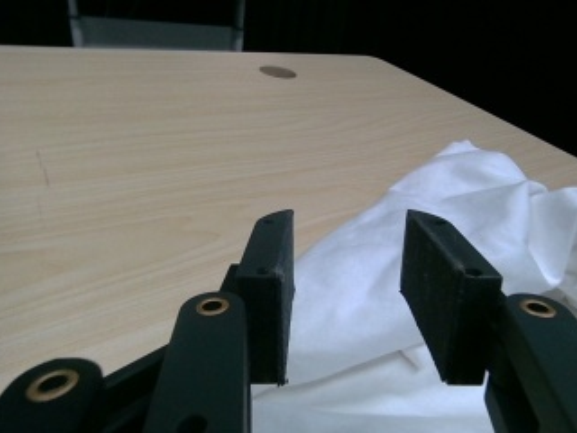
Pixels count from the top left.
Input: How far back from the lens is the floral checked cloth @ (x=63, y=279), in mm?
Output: No floral checked cloth in this image
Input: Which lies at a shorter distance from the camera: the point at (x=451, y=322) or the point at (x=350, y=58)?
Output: The point at (x=451, y=322)
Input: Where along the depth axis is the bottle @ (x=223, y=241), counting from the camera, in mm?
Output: Not in the image
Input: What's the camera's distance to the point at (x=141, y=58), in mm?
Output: About 471 mm
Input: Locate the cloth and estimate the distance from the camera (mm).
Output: (x=511, y=251), 199 mm
